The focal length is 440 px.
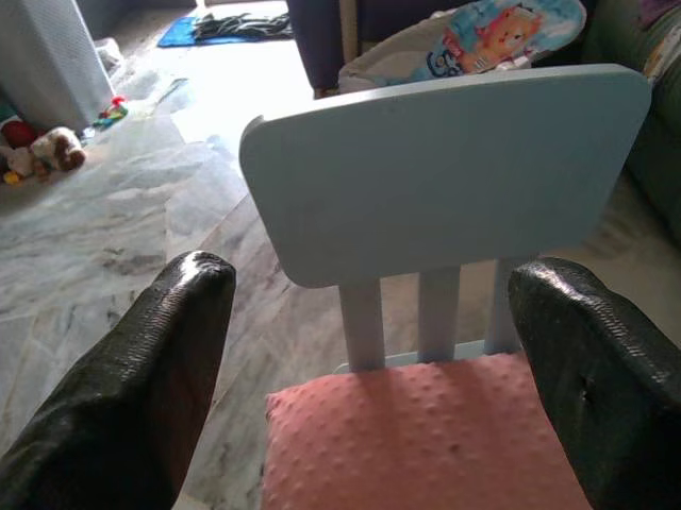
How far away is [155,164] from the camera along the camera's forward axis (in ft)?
4.70

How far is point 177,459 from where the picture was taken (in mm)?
73

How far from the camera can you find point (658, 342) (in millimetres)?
64

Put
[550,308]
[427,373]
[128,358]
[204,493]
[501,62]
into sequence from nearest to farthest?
[128,358] < [550,308] < [427,373] < [204,493] < [501,62]

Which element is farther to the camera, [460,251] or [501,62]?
[501,62]

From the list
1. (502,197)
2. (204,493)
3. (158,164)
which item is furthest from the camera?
(158,164)

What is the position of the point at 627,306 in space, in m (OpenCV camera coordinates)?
(0.048, 0.009, 0.073)

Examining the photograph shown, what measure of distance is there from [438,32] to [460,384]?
1.18 metres

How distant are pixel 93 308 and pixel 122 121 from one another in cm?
88.2

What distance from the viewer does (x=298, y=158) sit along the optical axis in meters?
0.37

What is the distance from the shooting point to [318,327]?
3.201 feet

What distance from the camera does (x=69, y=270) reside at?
3.766 feet

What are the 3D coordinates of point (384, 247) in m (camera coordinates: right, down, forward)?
(0.041, -0.007, 0.442)

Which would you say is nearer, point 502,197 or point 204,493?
point 502,197

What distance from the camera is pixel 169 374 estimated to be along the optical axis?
0.221 ft

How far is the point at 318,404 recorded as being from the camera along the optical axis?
19.01 inches

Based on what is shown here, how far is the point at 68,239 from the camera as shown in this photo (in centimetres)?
122.6

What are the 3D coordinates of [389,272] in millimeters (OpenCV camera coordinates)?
(49, 20, 464)

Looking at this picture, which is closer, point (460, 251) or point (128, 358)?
point (128, 358)

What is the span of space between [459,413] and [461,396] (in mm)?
19

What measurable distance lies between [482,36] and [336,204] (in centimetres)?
115.2

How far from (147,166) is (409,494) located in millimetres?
1346

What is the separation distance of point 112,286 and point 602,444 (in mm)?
1210
